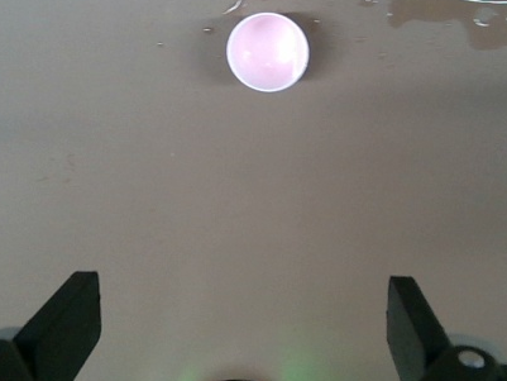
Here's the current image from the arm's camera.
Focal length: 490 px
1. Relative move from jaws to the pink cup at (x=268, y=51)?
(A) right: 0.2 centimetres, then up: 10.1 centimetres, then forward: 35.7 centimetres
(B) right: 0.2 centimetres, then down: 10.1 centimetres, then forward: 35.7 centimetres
A
